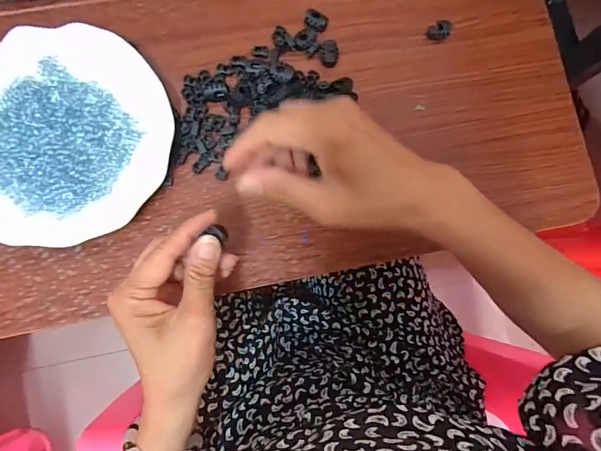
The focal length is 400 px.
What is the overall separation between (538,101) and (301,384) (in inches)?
13.95

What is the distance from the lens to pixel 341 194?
241 millimetres

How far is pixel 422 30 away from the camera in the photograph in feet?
1.301

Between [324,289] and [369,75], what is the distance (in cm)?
26.0

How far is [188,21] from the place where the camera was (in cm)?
38.2

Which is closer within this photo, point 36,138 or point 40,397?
point 36,138

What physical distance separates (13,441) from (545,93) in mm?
957

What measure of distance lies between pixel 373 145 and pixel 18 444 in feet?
2.775

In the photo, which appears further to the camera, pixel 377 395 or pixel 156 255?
pixel 377 395

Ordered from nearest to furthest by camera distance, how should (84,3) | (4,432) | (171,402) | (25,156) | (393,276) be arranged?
1. (171,402)
2. (25,156)
3. (84,3)
4. (393,276)
5. (4,432)

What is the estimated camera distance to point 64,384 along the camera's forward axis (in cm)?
81.0

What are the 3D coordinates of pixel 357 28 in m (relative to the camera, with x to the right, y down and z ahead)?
(0.054, -0.189, 0.393)

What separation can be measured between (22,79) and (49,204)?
113 mm

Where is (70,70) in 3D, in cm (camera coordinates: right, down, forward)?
(-20.1, -13.5, 34.4)

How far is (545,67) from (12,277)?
52.0cm

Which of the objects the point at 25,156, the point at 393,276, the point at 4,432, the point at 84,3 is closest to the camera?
the point at 25,156

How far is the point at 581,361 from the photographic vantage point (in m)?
0.271

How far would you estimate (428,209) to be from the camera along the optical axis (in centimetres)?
25.2

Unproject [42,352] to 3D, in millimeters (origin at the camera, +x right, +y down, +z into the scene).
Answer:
(-528, 259, 781)

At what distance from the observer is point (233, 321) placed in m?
0.437

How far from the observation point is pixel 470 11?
40.2cm

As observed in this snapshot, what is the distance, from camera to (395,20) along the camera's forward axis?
39.9cm

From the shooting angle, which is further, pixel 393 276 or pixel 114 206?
pixel 393 276
